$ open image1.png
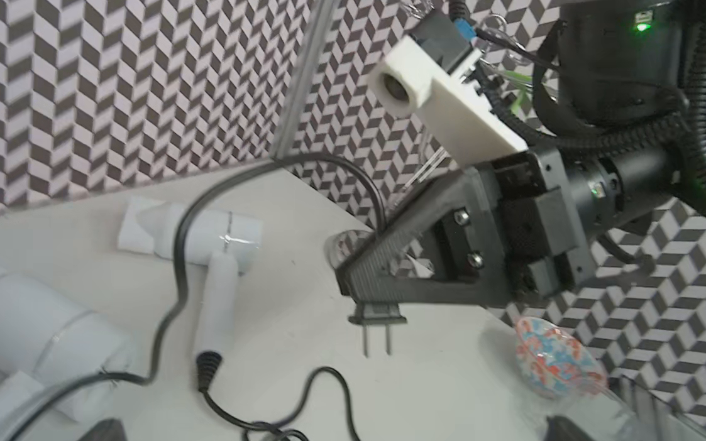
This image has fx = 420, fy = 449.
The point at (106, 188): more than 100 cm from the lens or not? No
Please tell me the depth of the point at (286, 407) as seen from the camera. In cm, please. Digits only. 41.4
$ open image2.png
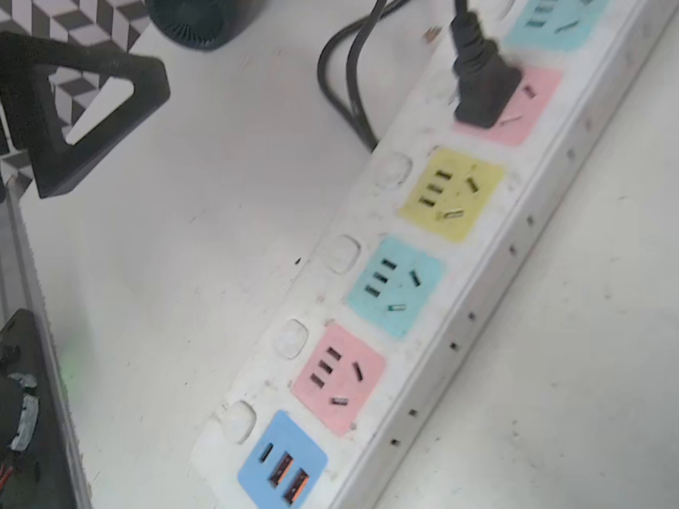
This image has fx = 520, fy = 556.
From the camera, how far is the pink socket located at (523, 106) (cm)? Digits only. 22.2
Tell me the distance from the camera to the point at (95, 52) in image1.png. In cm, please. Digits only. 48.0
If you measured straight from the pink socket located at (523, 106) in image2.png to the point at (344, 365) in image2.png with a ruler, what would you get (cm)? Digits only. 12.3
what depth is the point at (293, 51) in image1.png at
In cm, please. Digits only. 84.9
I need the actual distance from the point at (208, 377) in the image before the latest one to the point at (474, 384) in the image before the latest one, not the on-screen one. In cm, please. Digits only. 33.2
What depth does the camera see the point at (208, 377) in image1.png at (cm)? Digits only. 38.3
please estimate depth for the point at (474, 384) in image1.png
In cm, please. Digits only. 55.6
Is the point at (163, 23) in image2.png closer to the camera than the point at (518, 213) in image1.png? No
